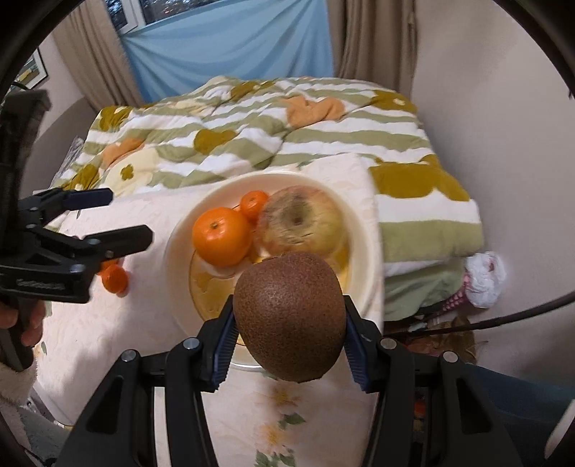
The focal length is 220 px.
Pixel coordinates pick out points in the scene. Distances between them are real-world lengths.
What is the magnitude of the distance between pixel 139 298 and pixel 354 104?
85.6 centimetres

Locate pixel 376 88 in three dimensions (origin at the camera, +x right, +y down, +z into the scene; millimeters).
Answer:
(408, -726, 765)

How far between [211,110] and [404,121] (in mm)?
801

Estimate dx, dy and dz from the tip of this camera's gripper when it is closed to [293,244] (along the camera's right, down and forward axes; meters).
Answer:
(0.003, -0.037, 0.032)

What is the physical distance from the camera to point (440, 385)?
0.170ft

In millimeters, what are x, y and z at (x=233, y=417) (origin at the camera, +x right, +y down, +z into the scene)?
(-49, 154, 149)

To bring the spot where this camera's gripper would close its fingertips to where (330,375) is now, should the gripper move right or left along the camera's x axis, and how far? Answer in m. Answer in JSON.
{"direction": "right", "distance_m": 0.034}

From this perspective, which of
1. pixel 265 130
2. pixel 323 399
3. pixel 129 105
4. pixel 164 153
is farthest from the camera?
pixel 129 105

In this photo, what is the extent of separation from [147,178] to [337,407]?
0.804 meters

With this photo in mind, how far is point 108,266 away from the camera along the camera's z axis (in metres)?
0.216

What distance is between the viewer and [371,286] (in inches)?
6.39

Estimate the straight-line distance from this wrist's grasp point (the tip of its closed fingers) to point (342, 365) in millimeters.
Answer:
84

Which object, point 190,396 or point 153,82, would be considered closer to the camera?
point 190,396

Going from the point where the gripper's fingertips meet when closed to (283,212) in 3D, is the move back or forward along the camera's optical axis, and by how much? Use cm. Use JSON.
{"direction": "forward", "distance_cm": 3.8}

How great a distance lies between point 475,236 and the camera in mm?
311

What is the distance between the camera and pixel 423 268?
37.4 centimetres

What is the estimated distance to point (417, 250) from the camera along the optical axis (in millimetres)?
354

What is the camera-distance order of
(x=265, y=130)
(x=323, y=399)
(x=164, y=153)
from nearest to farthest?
(x=323, y=399) → (x=265, y=130) → (x=164, y=153)

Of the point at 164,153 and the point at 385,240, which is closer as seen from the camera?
the point at 385,240

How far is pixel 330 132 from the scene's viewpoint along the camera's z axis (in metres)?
0.629

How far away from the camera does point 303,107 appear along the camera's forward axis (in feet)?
2.136

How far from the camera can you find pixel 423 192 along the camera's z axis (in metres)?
0.352

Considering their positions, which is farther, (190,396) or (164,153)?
(164,153)

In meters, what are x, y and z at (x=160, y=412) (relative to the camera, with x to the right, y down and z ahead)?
(-0.131, 0.171, 0.149)

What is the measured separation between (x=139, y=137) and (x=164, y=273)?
879mm

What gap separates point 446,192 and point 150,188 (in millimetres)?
788

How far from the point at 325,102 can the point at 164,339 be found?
0.815 m
